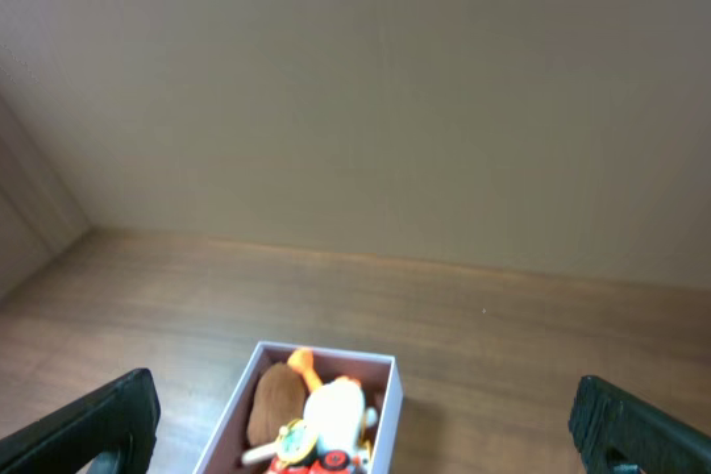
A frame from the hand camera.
**Edge to edge, how wide is the brown plush toy @ (281,390)? Use cm. Digits only.**
5.9

